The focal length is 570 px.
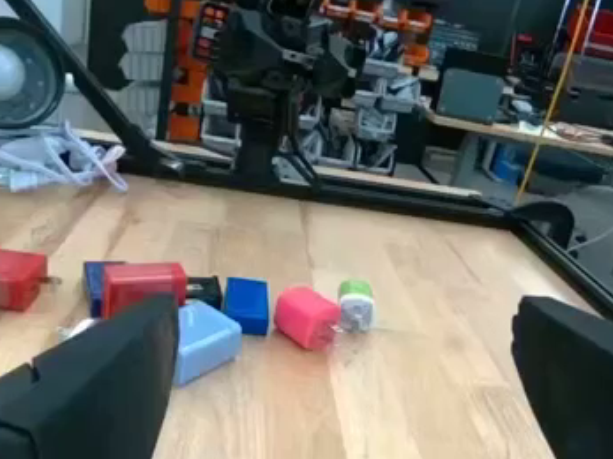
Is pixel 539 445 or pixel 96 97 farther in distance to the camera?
pixel 96 97

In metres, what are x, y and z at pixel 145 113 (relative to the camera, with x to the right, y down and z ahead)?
(-0.829, -0.596, 2.880)

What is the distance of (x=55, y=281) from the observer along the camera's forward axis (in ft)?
1.462

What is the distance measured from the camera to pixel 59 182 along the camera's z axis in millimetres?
657

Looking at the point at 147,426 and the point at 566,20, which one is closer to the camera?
the point at 147,426

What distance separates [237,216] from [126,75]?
2443 mm

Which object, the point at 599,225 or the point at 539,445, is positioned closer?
the point at 539,445

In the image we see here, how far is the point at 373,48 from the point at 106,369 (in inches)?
92.49

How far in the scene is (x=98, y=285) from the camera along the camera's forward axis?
43.3cm

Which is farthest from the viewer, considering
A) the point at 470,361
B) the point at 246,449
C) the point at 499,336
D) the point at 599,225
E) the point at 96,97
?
the point at 599,225

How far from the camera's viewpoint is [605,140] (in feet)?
8.118

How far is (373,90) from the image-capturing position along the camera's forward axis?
2332 mm

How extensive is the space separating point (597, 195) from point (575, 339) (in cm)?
443.9

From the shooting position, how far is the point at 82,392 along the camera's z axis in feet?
0.222

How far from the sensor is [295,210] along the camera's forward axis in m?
0.718

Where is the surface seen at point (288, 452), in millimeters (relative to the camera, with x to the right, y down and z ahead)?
(-11, 128, 329)

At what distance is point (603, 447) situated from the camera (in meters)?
0.081

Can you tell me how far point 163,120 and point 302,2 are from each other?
2380 mm

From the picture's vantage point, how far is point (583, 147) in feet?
7.542

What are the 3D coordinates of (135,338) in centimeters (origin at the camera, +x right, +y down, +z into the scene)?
(-2.5, 1.6, 8.4)

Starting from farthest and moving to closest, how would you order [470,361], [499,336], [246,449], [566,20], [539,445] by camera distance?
[566,20] > [499,336] > [470,361] > [539,445] > [246,449]

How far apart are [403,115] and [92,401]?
249.4 centimetres

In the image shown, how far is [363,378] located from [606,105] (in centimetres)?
328.7
